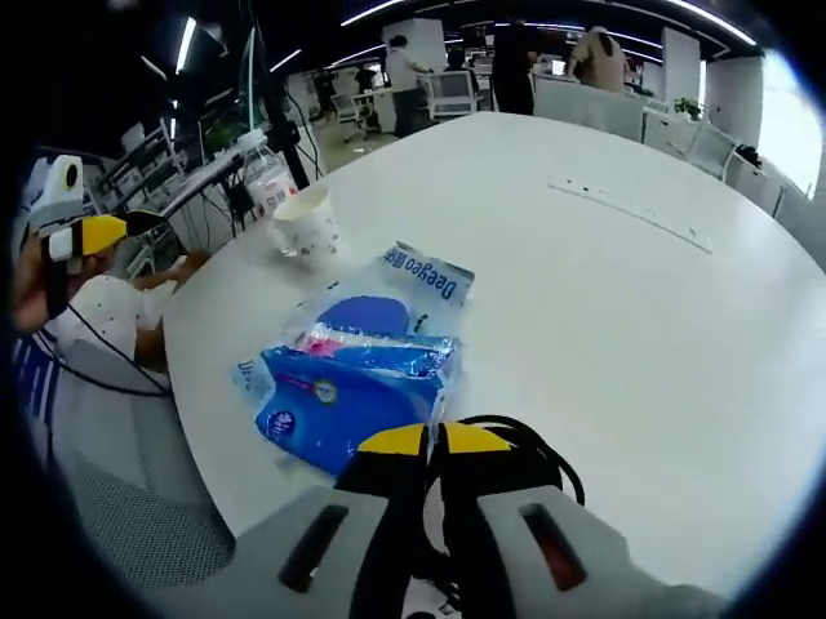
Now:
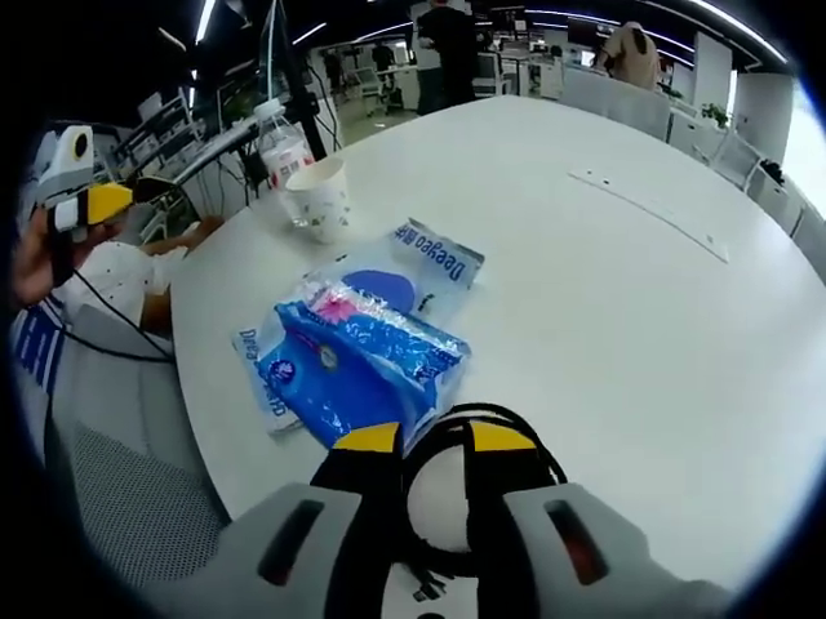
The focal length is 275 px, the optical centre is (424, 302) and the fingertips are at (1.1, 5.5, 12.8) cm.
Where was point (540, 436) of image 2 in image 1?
[548, 442]
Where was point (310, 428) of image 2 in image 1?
[312, 462]
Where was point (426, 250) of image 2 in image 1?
[417, 272]
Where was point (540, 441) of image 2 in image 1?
[548, 447]
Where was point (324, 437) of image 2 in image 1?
[329, 467]
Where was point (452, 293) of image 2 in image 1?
[445, 311]
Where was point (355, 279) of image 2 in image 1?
[349, 305]
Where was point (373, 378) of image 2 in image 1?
[379, 394]
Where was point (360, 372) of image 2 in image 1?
[364, 391]
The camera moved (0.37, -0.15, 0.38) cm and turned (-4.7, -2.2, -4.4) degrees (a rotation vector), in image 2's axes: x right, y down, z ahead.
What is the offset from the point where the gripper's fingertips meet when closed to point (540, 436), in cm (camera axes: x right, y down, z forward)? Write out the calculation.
Match in image 1: (548, 442)
Lens distortion: too large to triangulate
Depth ~ 15.1 cm
Right of the camera ~ 7.5 cm
Down from the camera ~ 8.7 cm
Offset = (right, down, depth) - fingertips = (7.5, 8.7, 15.1) - (1.1, 5.5, 12.8) = (6.4, 3.2, 2.3) cm
Between the fingers? no
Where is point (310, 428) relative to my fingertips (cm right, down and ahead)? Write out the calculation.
Match in image 1: (312, 462)
Lens distortion: too large to triangulate
Depth ~ 16.6 cm
Right of the camera ~ -8.1 cm
Down from the camera ~ 8.9 cm
Offset = (right, down, depth) - fingertips = (-8.1, 8.9, 16.6) - (1.1, 5.5, 12.8) = (-9.2, 3.4, 3.8) cm
Between the fingers? no
